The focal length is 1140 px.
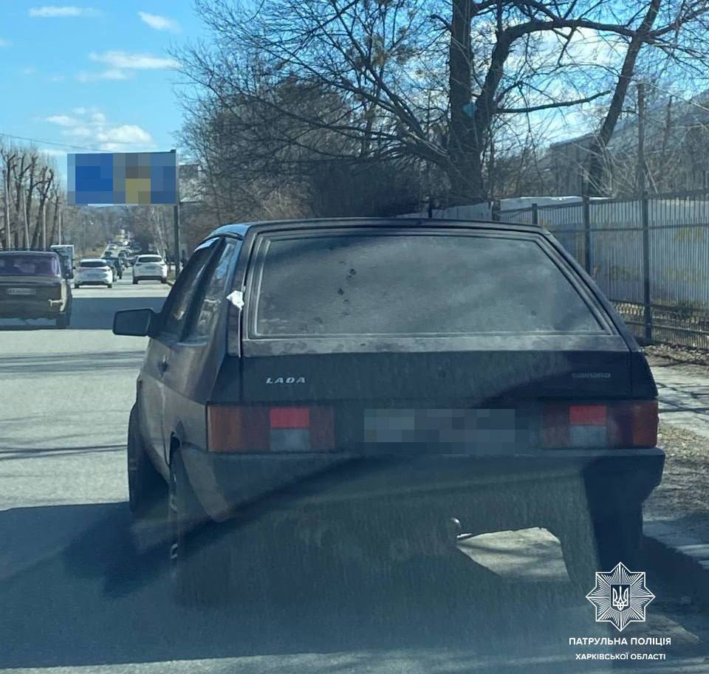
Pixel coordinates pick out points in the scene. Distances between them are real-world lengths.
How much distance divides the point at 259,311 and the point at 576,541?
1638 mm

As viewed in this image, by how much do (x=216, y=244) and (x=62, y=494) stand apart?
248 centimetres

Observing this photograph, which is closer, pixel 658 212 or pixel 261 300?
pixel 261 300

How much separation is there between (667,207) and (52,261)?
47.7ft

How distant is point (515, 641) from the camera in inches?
176

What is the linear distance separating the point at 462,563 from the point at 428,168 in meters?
18.7

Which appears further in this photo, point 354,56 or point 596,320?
point 354,56

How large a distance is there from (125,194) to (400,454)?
151 feet

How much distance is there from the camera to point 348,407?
428cm

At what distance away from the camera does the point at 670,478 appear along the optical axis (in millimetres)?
7012

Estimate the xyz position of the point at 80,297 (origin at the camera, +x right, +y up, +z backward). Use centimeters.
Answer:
(-1028, 149, -4284)

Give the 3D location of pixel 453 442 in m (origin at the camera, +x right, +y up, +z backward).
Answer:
(0.38, -0.40, -4.32)

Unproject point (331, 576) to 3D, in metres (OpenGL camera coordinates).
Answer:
(-0.10, -1.08, -5.15)

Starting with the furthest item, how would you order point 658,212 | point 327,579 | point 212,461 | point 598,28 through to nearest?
point 598,28
point 658,212
point 327,579
point 212,461

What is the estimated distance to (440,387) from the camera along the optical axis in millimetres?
4293

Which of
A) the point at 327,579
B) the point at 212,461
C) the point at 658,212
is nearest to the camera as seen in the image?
the point at 212,461

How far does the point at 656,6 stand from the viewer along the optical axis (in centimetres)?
1914

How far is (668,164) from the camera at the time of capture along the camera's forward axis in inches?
1246

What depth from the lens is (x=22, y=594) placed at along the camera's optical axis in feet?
16.9

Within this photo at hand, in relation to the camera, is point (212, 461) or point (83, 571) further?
point (83, 571)

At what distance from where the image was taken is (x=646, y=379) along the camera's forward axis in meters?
4.47

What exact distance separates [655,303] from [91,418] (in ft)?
25.7

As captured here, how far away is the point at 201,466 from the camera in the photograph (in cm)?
440
